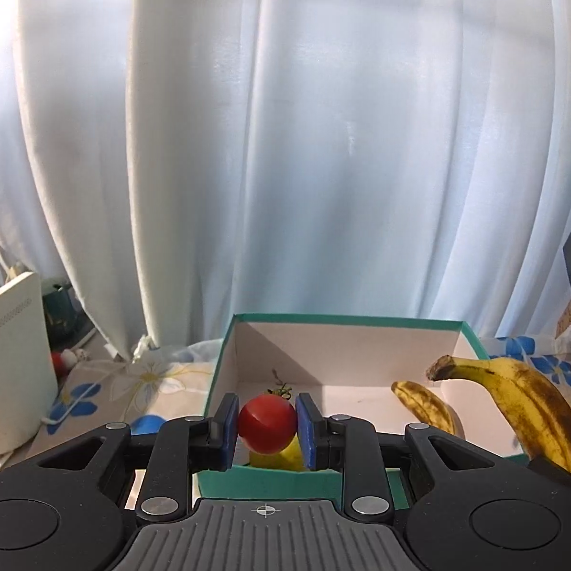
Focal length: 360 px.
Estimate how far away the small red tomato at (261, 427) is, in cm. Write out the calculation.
Physical span ~ 2.3 cm
Opposite edges: (245, 441), (291, 405)
Span in the image = sqrt((291 - 245)**2 + (441 - 405)**2) = 58 px
Depth = focal length * physical span / span in the image = 360 * 2.3 / 58 = 14.3 cm
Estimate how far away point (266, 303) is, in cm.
55.7
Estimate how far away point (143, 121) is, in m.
0.359
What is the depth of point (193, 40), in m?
0.340
